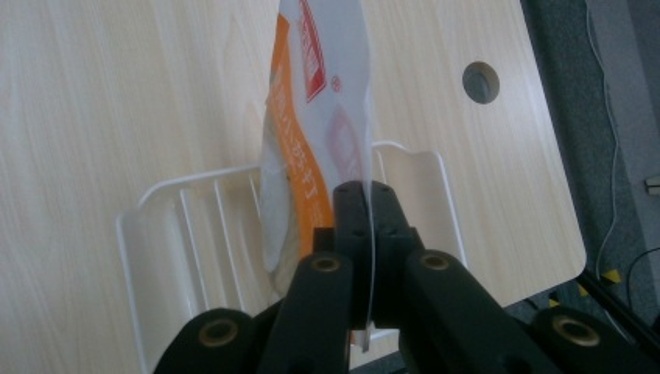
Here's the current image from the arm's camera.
Prompt: How far does the camera sit from the point at <192, 151> (centimetres)? Answer in a sentence.
Response: In camera coordinates, the point at <192, 151> has a depth of 30.7cm.

Prompt: The pouch @ <319, 100> and the rack @ <187, 226>: which one is nearer to the camera? Answer in a sentence.
Response: In the comparison between the pouch @ <319, 100> and the rack @ <187, 226>, the closer to the camera is the pouch.

Prompt: Which would the camera see as farther away: the point at <204, 296> or the point at <593, 100>? Answer in a sentence.
Response: As for the point at <204, 296> and the point at <593, 100>, the farther away is the point at <593, 100>.

